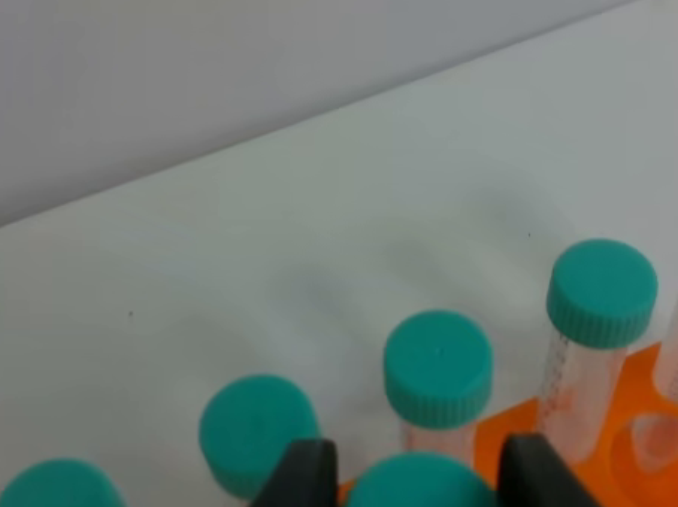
Seen from the camera, the point at (259, 306) lies at a depth of 33.3cm.
The camera's distance to the point at (411, 246) comes out to 34.5cm.
Seen from the camera, the point at (209, 193) lies at a depth of 37.0cm.
The camera sees the point at (17, 293) at a depth of 34.5cm.
The segment joining the point at (259, 306) and the point at (121, 366) has a length of 5.2cm.
Measured from the camera, the closer of the point at (121, 366) and the point at (656, 504) is the point at (656, 504).
The camera is separated from the point at (194, 60) by 35.3cm.
